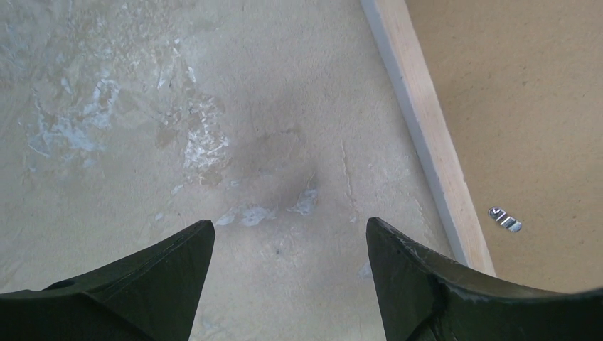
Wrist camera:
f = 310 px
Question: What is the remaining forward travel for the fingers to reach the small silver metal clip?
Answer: Roughly 2.8 centimeters.

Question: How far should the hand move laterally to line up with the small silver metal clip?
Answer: Just about 14.2 centimeters to the right.

